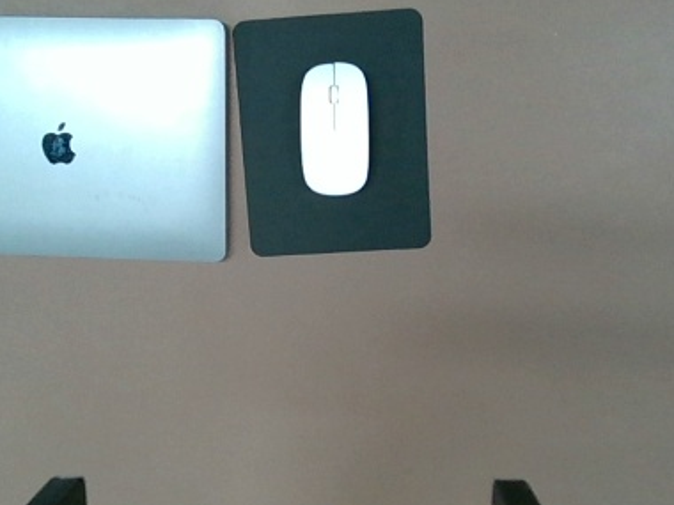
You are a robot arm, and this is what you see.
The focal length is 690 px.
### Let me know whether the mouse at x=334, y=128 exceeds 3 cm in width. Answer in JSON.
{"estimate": true}

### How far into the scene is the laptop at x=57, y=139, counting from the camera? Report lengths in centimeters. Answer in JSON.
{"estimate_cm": 61.5}

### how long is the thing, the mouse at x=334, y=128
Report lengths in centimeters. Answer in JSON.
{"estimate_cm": 11.4}

